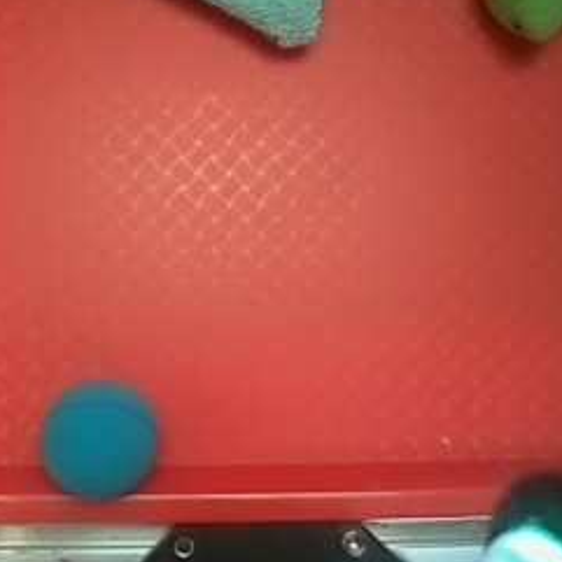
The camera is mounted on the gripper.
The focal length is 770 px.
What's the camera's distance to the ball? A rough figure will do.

10in

